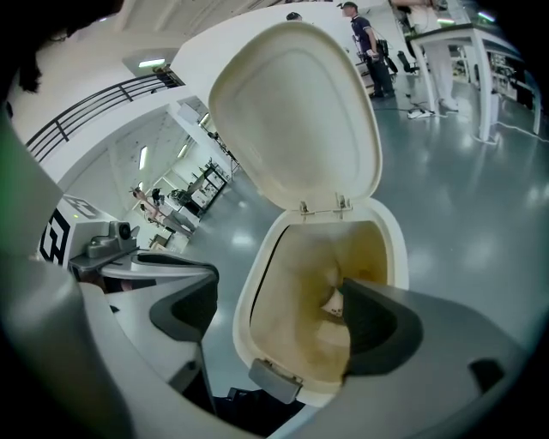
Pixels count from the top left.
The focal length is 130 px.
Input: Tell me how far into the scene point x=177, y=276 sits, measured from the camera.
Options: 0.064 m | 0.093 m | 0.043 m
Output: 0.093 m
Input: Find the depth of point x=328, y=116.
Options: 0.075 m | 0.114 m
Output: 0.114 m
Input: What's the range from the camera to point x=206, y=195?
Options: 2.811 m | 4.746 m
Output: 2.811 m
